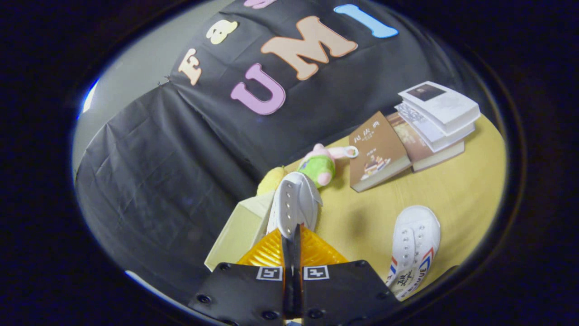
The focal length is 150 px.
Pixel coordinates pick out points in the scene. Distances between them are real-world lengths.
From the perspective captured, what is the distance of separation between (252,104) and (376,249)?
991 millimetres

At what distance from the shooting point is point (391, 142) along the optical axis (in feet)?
1.030

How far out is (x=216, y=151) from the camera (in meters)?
1.009

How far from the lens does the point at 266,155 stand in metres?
1.113

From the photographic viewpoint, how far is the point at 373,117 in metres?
0.473

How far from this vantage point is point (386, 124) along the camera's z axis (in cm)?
37.0

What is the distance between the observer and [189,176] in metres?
0.845

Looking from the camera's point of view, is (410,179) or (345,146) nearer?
(410,179)

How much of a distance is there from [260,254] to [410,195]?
1.069 feet

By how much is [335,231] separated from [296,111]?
72.1 cm

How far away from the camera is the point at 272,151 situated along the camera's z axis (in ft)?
3.506

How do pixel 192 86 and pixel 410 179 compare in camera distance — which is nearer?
pixel 410 179

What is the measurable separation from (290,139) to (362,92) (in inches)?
21.59

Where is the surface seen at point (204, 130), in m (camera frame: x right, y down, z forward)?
(-0.706, -0.350, 0.995)

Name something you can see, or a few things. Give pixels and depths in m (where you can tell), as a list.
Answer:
- yellow soft toy (271,179): 0.618 m
- pale storage box (237,231): 0.400 m
- white canvas shoe (295,203): 0.151 m
- yellow table (452,190)
- brown book (376,151): 0.349 m

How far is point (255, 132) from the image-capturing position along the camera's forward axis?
990 millimetres

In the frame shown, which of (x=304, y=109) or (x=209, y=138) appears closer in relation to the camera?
(x=304, y=109)

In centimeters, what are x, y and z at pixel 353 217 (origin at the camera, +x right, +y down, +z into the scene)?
(14.6, 13.5, 32.3)
